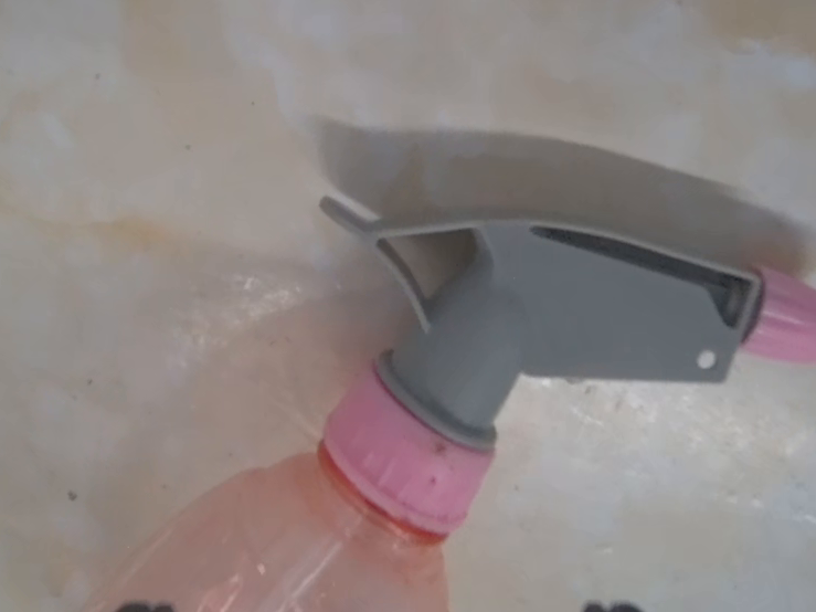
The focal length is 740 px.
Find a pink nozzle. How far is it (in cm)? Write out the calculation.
Pixel: (414, 472)
Edges: (333, 410), (470, 505)
Size in the image = √((470 - 333)² + (505 - 410)²) = 167 px
Real size ≈ 3.0 cm
Distance = focal length × real size / size in the image = 740 × 3.0 / 167 = 13.3 cm
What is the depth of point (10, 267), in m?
0.16
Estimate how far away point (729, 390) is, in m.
0.15
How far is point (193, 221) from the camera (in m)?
0.15
